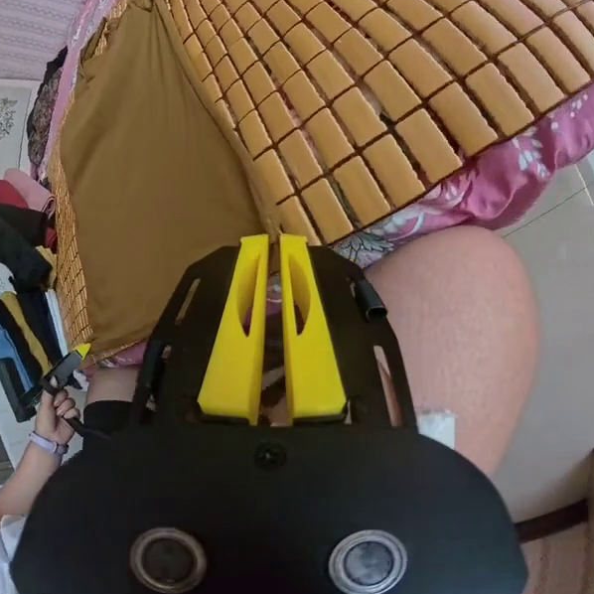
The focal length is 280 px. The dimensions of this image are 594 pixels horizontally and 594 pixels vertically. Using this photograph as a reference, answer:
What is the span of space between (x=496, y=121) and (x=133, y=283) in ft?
1.249

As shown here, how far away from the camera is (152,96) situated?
0.242m

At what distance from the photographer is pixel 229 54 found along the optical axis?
0.583 feet

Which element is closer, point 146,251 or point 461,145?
point 461,145

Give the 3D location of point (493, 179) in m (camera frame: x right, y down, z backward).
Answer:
(0.116, -0.061, -0.131)

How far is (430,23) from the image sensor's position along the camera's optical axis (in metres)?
0.099

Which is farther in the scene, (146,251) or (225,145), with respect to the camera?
(146,251)

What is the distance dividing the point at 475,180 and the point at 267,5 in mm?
215

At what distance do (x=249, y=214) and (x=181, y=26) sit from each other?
0.270m

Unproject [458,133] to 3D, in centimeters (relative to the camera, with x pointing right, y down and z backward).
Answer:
(8.6, -7.8, -11.5)

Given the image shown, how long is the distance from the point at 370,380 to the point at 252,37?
25.5 centimetres

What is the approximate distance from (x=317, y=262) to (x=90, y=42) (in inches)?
34.24

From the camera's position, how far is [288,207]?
0.177 m

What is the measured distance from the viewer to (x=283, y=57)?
0.153m

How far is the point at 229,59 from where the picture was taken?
0.588ft

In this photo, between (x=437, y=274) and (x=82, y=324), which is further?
(x=82, y=324)

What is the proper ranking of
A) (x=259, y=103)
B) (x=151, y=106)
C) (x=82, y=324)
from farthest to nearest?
1. (x=82, y=324)
2. (x=151, y=106)
3. (x=259, y=103)

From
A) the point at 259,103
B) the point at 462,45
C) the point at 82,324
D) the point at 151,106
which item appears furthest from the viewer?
the point at 82,324

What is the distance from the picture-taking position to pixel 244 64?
0.172 m

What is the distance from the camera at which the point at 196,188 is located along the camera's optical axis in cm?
22.4

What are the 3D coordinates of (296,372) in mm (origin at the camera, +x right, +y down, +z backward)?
(0, 19, -71)

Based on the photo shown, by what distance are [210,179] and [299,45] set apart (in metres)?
0.131

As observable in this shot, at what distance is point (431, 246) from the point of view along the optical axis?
0.508ft
